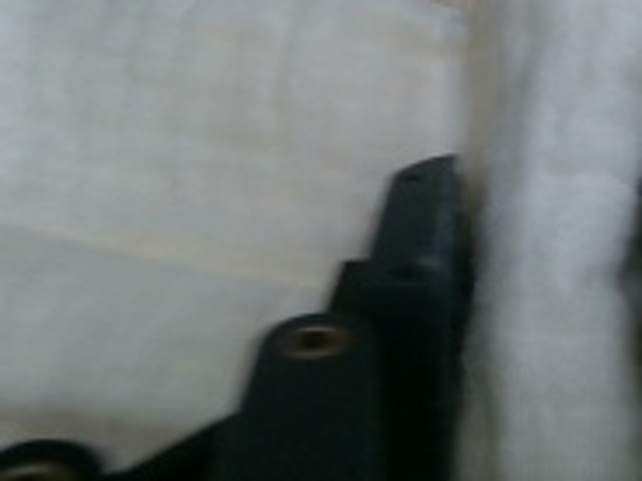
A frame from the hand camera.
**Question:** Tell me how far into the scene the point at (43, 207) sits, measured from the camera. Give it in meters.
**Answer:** 0.106m

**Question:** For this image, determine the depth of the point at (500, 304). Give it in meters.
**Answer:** 0.084m

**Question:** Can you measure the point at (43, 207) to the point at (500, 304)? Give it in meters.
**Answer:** 0.060m

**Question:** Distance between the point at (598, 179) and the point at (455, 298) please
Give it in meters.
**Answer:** 0.025m

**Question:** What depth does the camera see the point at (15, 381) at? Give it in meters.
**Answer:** 0.097m

